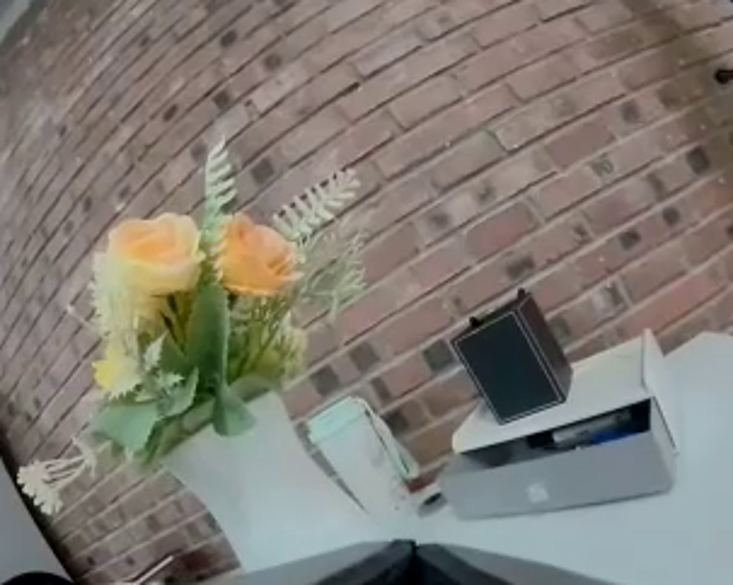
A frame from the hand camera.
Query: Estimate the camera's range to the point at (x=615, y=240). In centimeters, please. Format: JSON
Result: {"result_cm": 51.2}
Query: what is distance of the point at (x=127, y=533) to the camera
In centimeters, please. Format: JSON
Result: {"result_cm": 71.7}
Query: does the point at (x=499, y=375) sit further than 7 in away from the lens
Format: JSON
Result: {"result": true}
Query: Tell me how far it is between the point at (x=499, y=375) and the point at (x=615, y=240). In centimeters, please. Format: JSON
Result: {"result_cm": 32.5}
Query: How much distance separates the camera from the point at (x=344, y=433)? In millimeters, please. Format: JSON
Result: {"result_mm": 488}
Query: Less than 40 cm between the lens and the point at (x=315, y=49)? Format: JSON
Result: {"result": false}
